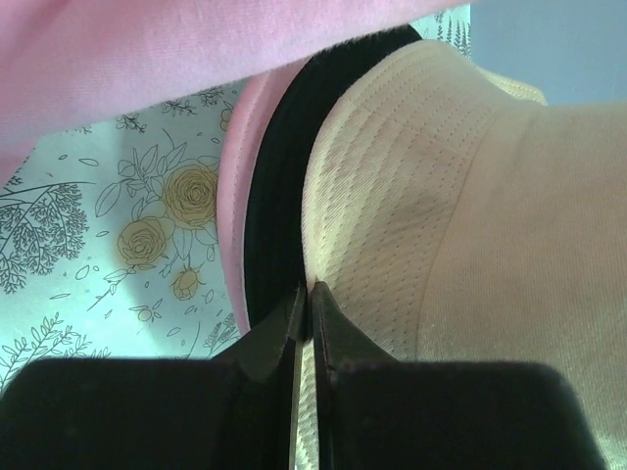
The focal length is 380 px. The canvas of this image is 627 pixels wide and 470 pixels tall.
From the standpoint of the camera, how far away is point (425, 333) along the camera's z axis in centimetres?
13.8

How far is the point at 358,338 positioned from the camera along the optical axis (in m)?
0.090

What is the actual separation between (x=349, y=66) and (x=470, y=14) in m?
0.373

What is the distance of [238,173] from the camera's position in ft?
0.463

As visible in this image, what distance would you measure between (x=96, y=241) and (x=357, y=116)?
14.9 cm

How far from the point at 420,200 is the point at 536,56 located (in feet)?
1.366

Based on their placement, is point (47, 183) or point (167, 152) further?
point (167, 152)

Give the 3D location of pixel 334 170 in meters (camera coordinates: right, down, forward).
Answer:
(0.007, -0.026, 0.142)

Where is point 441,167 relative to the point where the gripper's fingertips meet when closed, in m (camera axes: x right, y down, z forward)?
(0.056, -0.049, 0.008)

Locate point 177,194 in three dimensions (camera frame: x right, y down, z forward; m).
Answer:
(-0.082, -0.028, 0.224)

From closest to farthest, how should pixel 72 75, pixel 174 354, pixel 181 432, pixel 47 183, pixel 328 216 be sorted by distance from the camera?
1. pixel 181 432
2. pixel 72 75
3. pixel 328 216
4. pixel 47 183
5. pixel 174 354

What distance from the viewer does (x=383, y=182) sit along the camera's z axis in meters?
0.151

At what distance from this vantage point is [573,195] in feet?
0.450

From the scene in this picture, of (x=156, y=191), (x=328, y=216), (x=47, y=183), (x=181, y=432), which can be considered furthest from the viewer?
(x=156, y=191)

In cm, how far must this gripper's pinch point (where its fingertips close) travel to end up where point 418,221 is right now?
5.2

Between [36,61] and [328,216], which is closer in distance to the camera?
[36,61]

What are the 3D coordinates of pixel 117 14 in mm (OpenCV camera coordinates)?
(-49, -56, 93)

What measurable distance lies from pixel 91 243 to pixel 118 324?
0.163 ft

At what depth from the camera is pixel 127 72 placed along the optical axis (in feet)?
0.306

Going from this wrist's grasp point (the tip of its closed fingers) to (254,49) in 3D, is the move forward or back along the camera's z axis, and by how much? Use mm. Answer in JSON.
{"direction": "back", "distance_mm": 60}

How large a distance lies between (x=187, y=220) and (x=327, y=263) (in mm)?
122

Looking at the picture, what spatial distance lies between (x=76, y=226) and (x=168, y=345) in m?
0.092

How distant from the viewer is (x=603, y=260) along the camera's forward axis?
4.74 inches

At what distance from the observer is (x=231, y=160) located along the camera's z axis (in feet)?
0.463

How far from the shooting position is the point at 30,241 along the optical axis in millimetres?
178

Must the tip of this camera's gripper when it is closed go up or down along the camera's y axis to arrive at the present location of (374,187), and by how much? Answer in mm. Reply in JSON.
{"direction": "up", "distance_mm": 40}

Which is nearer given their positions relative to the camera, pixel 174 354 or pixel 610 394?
pixel 610 394
